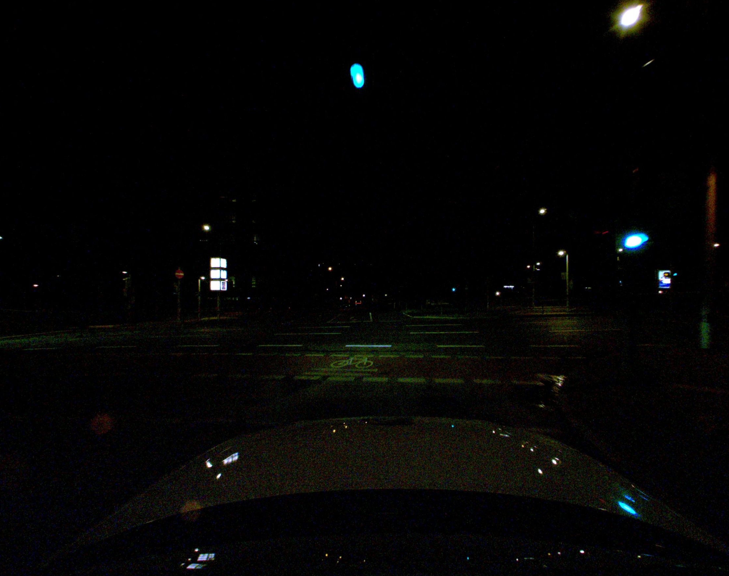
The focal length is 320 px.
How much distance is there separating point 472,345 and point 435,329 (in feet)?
16.0

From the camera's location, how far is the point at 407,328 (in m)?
15.5

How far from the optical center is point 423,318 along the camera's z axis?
20.5 metres

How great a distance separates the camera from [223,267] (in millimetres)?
23658

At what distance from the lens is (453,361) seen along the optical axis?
7.52 m

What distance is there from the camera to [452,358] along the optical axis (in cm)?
791

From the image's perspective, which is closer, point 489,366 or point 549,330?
point 489,366

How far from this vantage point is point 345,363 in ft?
25.0

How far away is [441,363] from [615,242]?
4.21m

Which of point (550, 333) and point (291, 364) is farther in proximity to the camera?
point (550, 333)

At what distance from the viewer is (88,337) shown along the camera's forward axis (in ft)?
57.3

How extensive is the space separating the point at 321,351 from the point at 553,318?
1442 cm

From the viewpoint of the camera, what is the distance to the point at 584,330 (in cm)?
1282

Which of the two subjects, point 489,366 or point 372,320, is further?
point 372,320

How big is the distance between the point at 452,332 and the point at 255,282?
58.2 m

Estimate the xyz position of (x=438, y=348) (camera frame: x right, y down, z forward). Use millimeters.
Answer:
(2290, 1837, 9674)

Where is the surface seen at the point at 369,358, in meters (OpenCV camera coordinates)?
(0.15, 1.79, 8.12)

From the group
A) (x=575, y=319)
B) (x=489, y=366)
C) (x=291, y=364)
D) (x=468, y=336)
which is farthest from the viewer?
(x=575, y=319)

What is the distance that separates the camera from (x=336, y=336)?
43.1 feet

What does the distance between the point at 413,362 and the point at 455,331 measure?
22.5 feet

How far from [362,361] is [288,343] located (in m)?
4.35

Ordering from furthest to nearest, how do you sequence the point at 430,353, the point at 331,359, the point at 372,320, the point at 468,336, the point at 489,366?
the point at 372,320, the point at 468,336, the point at 430,353, the point at 331,359, the point at 489,366

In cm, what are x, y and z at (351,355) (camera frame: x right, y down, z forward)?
(-35, 182, 872)
